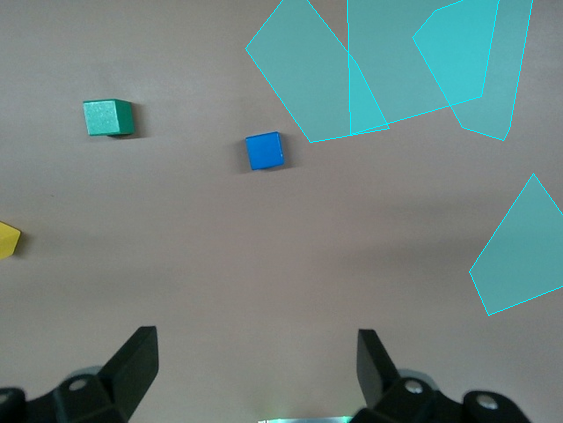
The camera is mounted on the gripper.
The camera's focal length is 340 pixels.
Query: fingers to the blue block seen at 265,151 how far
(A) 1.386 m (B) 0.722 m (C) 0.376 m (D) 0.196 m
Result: (C) 0.376 m
